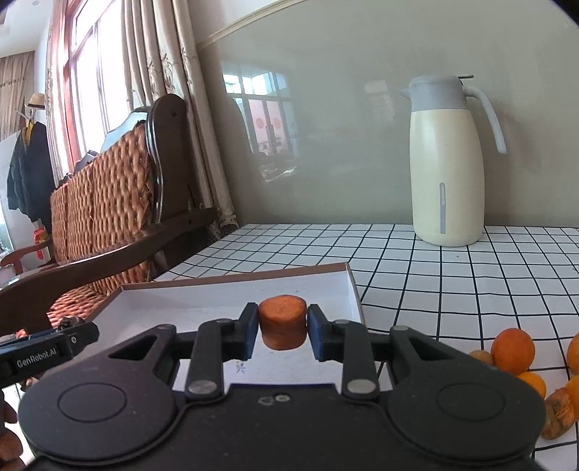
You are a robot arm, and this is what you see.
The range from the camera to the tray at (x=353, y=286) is 25.9 centimetres.
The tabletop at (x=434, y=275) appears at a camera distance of 31.9 centimetres.
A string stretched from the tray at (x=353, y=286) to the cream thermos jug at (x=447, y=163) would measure 24.9 centimetres.
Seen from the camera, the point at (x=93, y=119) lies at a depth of 125.6 centimetres.
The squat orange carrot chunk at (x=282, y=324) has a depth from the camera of 12.2 centimetres.
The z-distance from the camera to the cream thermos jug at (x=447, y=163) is 33.4 centimetres.
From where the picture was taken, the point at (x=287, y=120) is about 58.4 centimetres away.
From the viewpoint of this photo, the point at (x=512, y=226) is 40.2 centimetres away.
